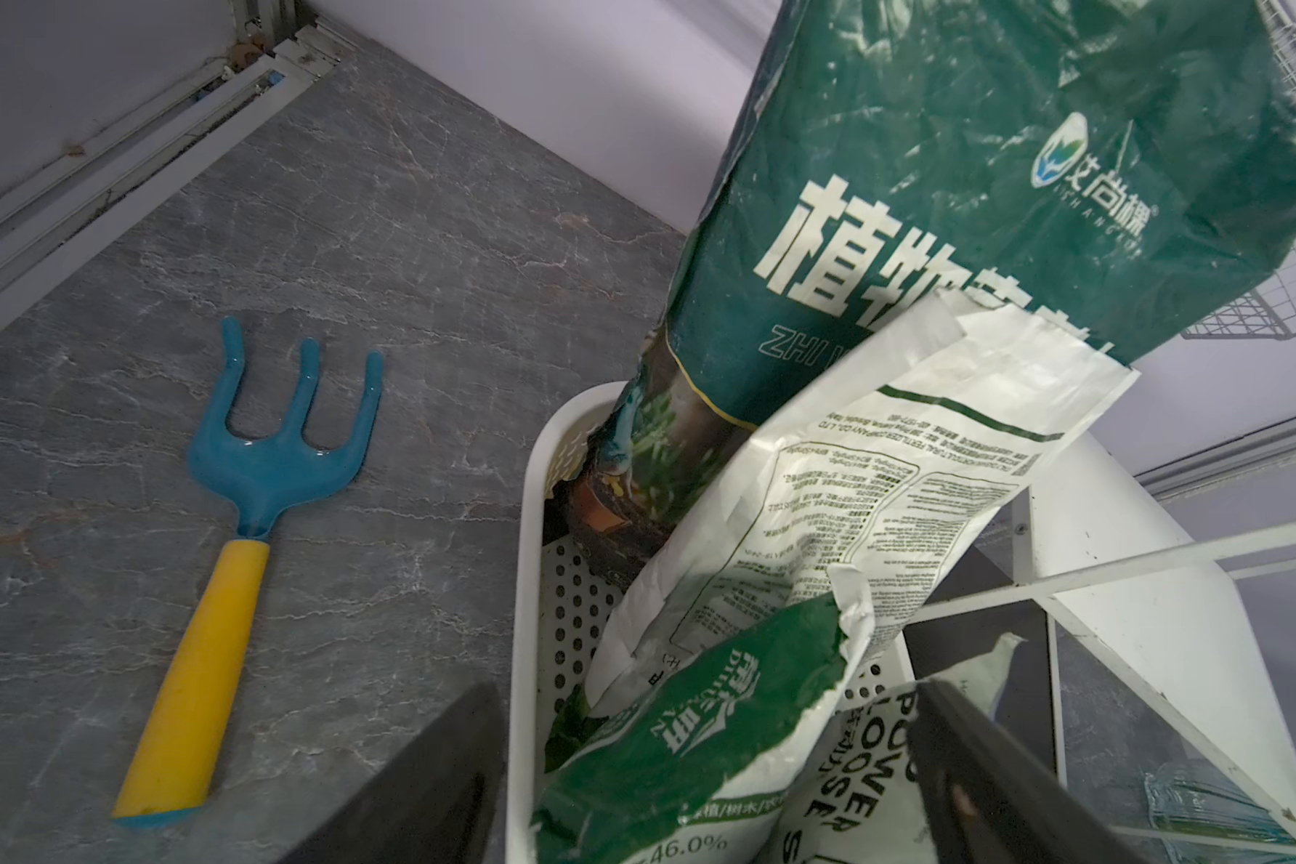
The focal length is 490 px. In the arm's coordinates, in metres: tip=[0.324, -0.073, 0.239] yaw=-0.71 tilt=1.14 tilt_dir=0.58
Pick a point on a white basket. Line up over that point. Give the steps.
White basket: at (564, 601)
Going straight down, the gripper lands at: (522, 745)
Error right in the picture ≈ 0.031 m
Error up in the picture ≈ 0.076 m
Picture right, in the arm's axes = (cos(yaw), sin(yaw)) = (cos(-0.71), sin(-0.71)) = (0.758, -0.652)
Picture up, in the arm's axes = (-sin(yaw), cos(yaw)) = (0.652, 0.758)
Move = error right * picture right + error up * picture up = 0.031 * (0.758, -0.652) + 0.076 * (0.652, 0.758) = (0.073, 0.037) m
Goal = tip + move = (0.324, -0.073) + (0.073, 0.037) = (0.397, -0.036) m
Distance to move = sqrt(0.073^2 + 0.037^2) = 0.082 m
Already lined up (within 0.02 m)? 0.082 >= 0.02, so no
